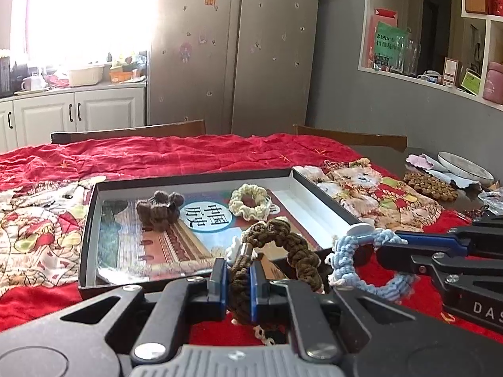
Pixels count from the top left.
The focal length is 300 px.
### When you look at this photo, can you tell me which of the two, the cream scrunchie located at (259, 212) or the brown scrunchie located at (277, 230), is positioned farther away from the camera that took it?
The cream scrunchie

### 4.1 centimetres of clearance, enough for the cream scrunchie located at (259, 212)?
No

